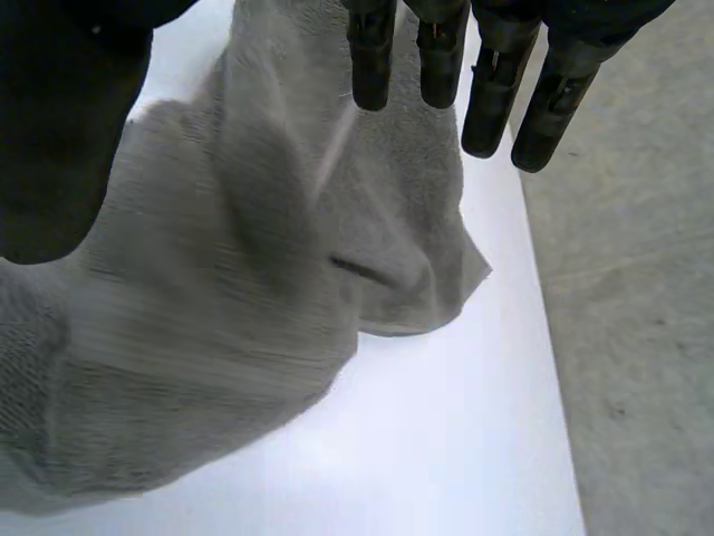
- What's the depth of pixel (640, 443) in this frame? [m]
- 0.581 m from the camera.
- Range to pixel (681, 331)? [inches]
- Approximately 23.0 in.
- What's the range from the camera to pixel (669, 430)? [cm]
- 56.3 cm from the camera.
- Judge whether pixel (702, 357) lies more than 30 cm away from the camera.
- Yes
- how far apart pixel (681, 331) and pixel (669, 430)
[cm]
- Around 13.1 cm, point to point.
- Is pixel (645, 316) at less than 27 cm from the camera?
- No
